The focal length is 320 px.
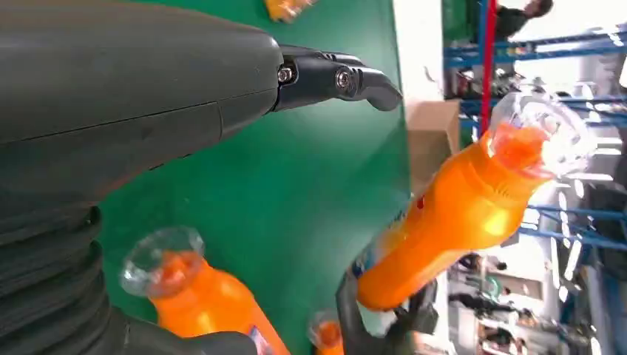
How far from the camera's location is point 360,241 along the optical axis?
0.665 metres

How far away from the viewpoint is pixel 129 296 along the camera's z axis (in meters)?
0.252

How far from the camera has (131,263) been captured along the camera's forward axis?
0.240m

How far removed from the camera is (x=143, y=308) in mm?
266

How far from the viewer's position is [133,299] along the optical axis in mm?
255

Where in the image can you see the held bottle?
(458, 215)

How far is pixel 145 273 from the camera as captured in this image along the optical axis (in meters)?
0.239
